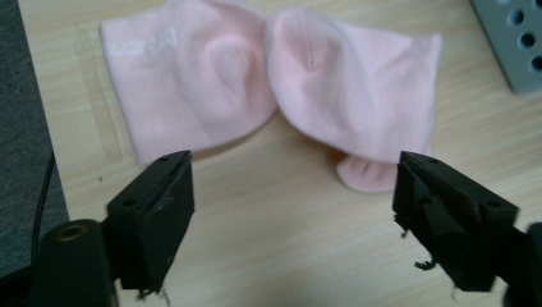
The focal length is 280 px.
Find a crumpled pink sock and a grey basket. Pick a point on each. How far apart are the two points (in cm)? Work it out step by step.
Crumpled pink sock: pixel (275, 82), depth ≈ 15.4 cm
Grey basket: pixel (514, 39), depth ≈ 16.8 cm
Difference across the image ≈ 14.9 cm
Depth difference = 16.8 - 15.4 = 1.4 cm
Straight-line distance = sqrt(difference across the image^2 + depth difference^2) = sqrt(14.9^2 + 1.4^2) = 15.0 cm
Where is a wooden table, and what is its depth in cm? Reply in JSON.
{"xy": [275, 243], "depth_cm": 16.3}
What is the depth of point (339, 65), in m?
0.15
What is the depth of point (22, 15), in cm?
16.9
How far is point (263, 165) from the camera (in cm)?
16.7
